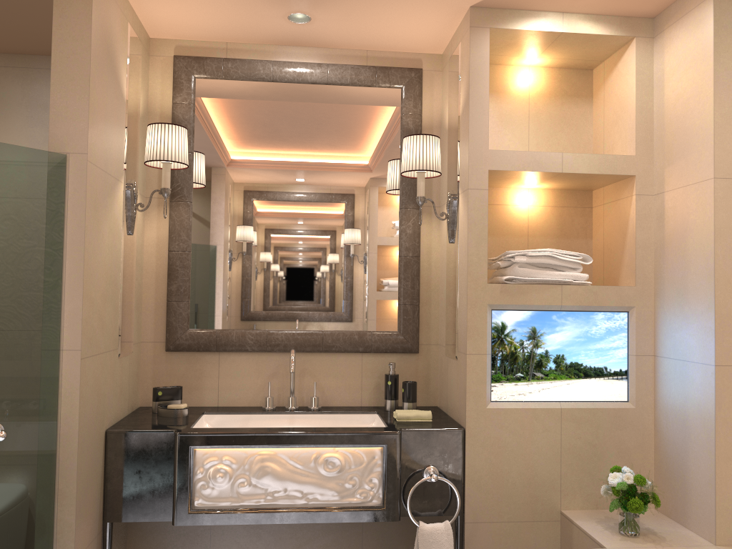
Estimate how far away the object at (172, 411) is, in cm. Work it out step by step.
Opposite edges: (158, 410), (187, 410)
True size ≈ 12.1 cm
Size in the image = 187 - 158 = 29 px
Focal length ≈ 630 px
Distance = focal length * true size / size in the image = 630 * 12.1 / 29 = 262.9 cm
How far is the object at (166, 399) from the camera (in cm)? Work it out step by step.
Opposite edges: (152, 398), (182, 398)
True size ≈ 12.6 cm
Size in the image = 182 - 152 = 30 px
Distance = focal length * true size / size in the image = 630 * 12.6 / 30 = 264.6 cm
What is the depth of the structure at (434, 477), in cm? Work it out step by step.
Opposite edges: (432, 465), (418, 527)
True size ≈ 23.5 cm
Size in the image = sqrt((432 - 418)^2 + (527 - 465)^2) = 64 px
Distance = focal length * true size / size in the image = 630 * 23.5 / 64 = 231.3 cm
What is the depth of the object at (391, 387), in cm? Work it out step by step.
Opposite edges: (392, 362), (390, 412)
True size ≈ 22.0 cm
Size in the image = sqrt((392 - 390)^2 + (412 - 362)^2) = 50 px
Distance = focal length * true size / size in the image = 630 * 22.0 / 50 = 277.2 cm
